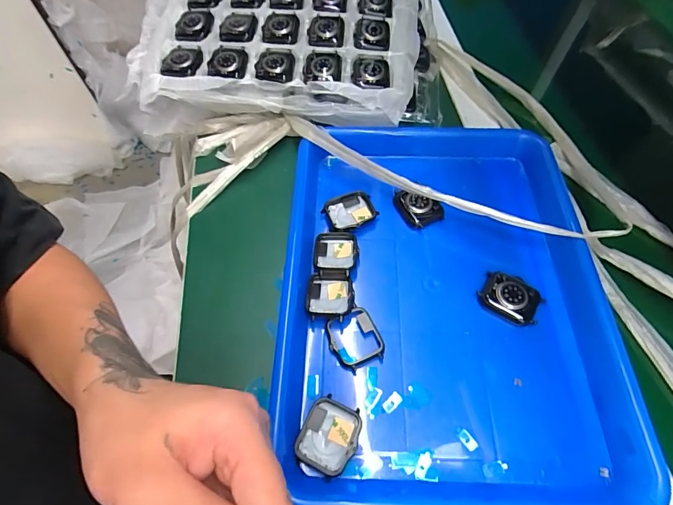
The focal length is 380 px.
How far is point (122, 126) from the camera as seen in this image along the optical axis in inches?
52.06

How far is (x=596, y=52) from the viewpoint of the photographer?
29.76 inches

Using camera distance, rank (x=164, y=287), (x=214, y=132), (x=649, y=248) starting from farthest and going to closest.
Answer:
1. (x=164, y=287)
2. (x=214, y=132)
3. (x=649, y=248)

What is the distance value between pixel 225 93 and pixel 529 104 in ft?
1.110

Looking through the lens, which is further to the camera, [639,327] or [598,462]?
[639,327]

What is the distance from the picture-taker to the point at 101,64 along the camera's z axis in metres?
1.190

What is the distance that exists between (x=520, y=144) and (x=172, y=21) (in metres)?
0.398

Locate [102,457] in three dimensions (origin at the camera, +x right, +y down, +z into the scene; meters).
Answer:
(-0.099, 0.087, 0.163)

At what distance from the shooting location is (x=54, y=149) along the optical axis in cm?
123.5

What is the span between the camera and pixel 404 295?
32.7cm

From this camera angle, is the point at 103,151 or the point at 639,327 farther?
the point at 103,151

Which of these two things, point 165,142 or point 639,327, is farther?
point 165,142

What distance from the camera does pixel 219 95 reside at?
380 mm

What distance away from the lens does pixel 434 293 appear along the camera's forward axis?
0.327 metres

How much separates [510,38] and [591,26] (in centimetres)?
15.0

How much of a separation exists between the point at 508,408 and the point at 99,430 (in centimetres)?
26.2

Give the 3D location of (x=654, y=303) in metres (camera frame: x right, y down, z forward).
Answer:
(0.276, 0.044, 0.333)

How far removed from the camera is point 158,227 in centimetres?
116.4

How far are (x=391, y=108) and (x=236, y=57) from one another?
168mm

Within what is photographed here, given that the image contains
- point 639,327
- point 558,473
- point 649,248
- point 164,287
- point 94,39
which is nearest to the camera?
point 558,473

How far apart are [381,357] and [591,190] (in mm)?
281

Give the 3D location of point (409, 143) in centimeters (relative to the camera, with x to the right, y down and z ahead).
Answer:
(7.6, -11.3, 39.8)

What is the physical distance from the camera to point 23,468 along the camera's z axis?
238mm
